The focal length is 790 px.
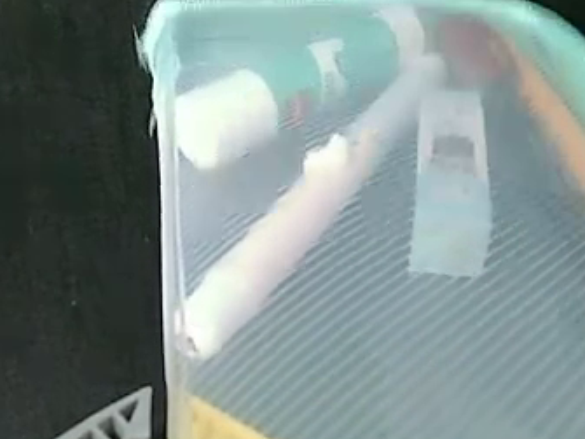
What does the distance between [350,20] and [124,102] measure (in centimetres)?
7.8

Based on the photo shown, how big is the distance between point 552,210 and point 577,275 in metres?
0.021

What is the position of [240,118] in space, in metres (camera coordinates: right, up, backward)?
(-0.016, 0.030, -0.241)

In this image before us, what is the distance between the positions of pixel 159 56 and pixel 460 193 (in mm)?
102

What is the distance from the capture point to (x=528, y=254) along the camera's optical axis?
0.747 feet

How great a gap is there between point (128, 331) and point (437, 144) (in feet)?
0.389

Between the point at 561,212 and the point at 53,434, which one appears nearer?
the point at 561,212

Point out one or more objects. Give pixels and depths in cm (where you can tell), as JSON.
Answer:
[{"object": "pouch", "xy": [449, 369]}, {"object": "white pen", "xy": [292, 219], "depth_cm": 23.2}, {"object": "green-and-white marker", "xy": [275, 88], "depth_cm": 24.6}]

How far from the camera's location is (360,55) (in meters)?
0.252

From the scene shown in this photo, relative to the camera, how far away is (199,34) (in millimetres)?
251

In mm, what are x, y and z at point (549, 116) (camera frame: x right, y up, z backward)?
(73, 29, -242)

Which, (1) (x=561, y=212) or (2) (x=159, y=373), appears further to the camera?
(2) (x=159, y=373)

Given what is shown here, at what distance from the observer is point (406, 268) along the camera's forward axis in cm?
22.9

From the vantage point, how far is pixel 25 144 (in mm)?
267

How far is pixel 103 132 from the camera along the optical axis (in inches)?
10.54

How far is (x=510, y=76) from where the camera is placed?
0.252m

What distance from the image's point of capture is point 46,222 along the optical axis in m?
0.267
